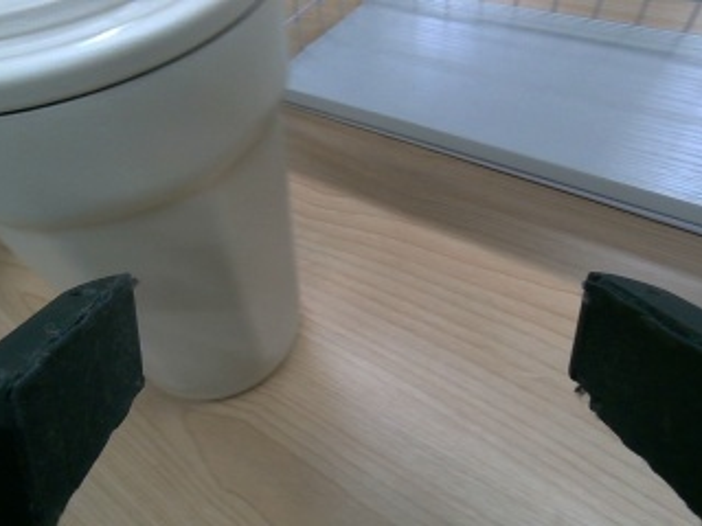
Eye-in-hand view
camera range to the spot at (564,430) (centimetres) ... 16.9
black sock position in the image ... not found
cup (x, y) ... (170,220)
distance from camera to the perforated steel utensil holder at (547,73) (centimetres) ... not in view
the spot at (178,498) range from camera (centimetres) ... 16.1
